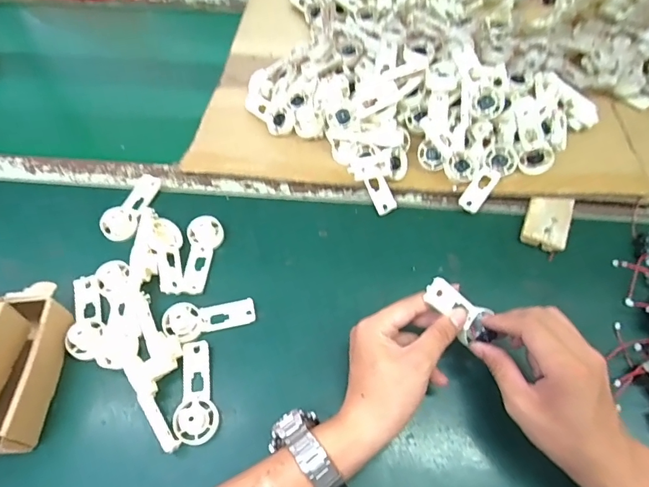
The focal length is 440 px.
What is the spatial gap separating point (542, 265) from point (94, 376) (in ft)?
1.627

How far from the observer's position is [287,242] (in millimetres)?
523

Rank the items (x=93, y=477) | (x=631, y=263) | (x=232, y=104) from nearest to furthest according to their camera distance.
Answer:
(x=93, y=477) → (x=631, y=263) → (x=232, y=104)

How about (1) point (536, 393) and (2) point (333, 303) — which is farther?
(2) point (333, 303)

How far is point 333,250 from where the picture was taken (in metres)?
0.516

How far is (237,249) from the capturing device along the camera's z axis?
52.2 centimetres

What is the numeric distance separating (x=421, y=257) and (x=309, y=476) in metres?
0.272

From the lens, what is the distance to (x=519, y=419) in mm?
361

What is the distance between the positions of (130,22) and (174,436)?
0.763 metres

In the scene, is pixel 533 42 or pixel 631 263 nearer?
pixel 631 263

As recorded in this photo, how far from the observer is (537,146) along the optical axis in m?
0.525

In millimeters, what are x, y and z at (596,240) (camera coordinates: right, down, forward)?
(316, -4, 514)

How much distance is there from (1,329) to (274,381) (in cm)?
24.6

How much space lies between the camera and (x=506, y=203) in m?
0.552

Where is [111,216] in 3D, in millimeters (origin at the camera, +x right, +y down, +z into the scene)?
(-251, -32, 519)

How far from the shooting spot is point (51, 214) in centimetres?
56.2

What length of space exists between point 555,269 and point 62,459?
0.542 m

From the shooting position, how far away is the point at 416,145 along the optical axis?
1.856 ft

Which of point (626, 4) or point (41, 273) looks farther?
point (626, 4)

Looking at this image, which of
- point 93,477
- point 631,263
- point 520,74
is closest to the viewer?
point 93,477

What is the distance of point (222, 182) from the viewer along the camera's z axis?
57.3 centimetres

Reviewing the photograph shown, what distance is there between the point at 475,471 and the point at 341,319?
0.610 feet

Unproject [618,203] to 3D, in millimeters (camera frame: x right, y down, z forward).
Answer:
(360, -49, 541)
